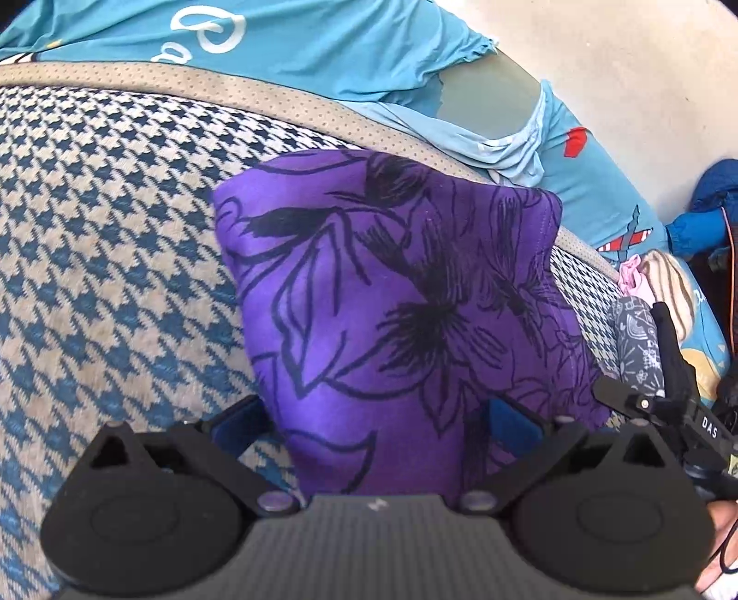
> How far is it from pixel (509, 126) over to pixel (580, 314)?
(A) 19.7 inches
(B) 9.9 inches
B
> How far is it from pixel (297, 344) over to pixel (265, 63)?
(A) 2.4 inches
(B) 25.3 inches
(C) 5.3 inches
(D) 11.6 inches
D
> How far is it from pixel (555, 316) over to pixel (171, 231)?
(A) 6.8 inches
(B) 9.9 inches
B
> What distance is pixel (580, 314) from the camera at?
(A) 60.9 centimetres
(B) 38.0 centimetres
B
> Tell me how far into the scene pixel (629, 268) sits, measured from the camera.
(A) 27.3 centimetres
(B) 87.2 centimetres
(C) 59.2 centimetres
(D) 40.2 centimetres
C
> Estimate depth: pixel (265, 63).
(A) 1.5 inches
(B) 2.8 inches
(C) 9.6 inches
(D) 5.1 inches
C
